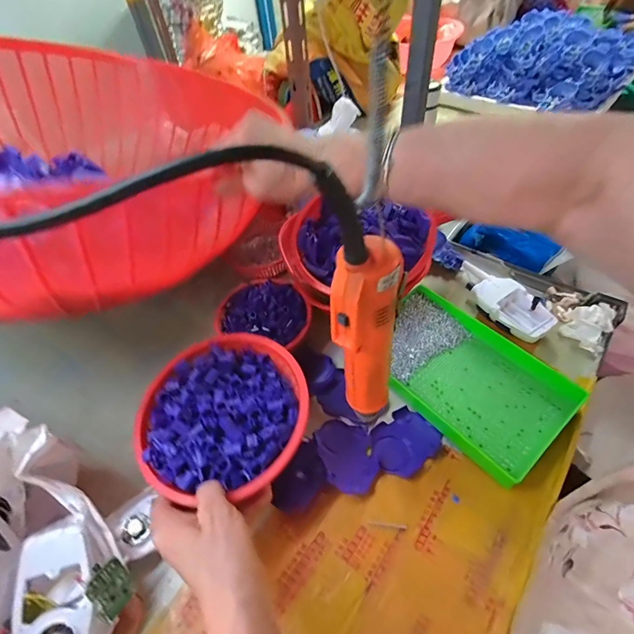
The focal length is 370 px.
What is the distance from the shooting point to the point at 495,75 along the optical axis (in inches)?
39.86

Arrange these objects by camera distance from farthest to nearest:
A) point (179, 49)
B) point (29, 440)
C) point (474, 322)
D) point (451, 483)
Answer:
point (179, 49) > point (474, 322) > point (451, 483) > point (29, 440)

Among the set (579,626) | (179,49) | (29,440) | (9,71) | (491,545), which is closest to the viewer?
(579,626)

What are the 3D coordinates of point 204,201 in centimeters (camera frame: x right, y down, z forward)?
(-11.6, -11.8, 37.7)

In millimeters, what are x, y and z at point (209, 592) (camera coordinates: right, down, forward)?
(-76, 195, 260)

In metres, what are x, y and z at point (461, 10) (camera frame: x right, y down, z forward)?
(0.484, -1.023, 1.228)

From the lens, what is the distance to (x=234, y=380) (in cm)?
40.7

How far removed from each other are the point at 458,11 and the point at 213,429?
153.8cm

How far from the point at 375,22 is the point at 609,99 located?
24.46 inches

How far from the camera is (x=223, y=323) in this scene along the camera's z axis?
0.528 m

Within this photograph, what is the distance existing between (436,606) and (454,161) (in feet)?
1.298

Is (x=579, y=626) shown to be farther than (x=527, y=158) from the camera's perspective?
No

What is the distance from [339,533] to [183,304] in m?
0.399

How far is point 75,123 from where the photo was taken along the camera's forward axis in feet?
2.358

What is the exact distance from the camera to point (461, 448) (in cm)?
42.2

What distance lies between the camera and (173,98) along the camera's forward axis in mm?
739

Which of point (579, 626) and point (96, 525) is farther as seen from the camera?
point (96, 525)

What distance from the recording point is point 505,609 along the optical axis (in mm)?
333

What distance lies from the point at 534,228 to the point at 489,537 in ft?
0.993

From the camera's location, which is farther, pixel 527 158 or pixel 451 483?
pixel 451 483

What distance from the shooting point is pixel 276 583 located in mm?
362

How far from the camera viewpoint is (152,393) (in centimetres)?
40.5

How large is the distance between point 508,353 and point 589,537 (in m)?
0.266
